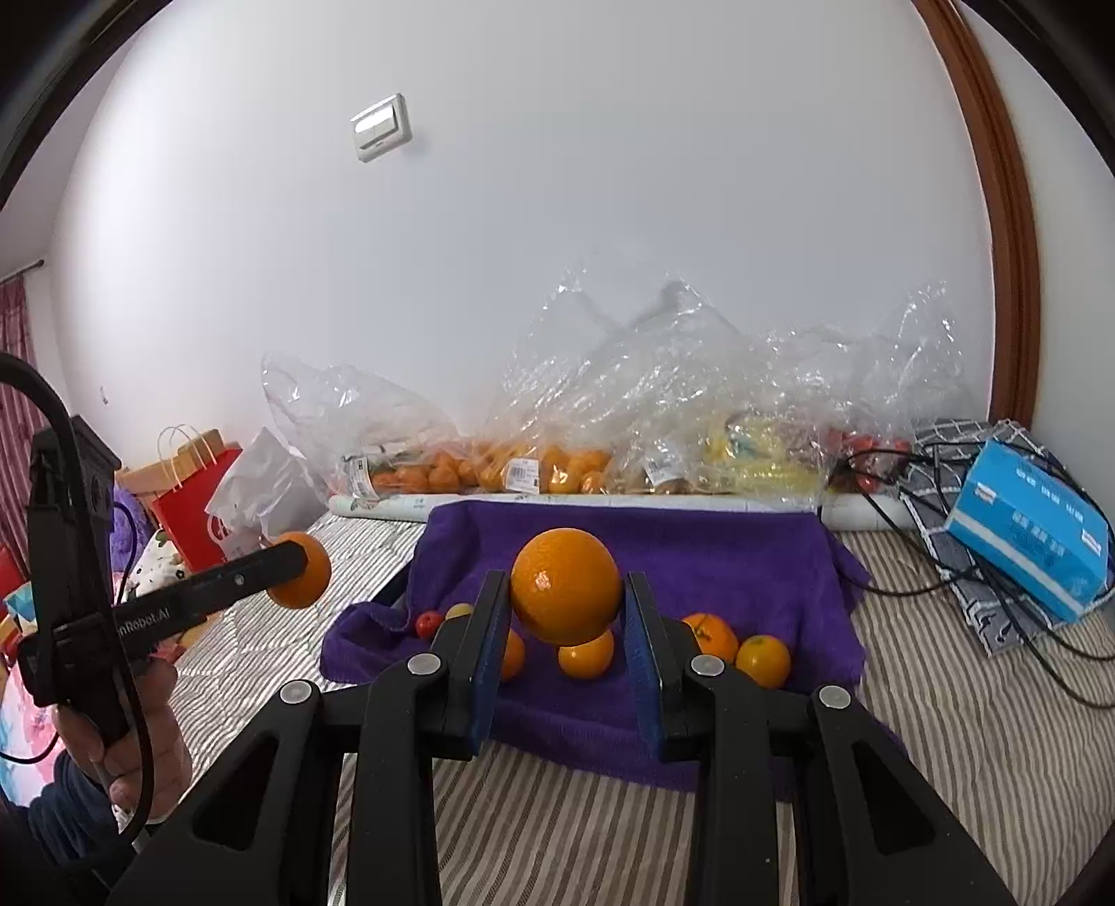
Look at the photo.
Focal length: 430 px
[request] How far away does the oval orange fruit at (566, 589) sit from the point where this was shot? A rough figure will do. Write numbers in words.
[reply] One hundred six millimetres.
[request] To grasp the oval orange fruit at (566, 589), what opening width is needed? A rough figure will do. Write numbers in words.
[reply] Twenty-nine millimetres.
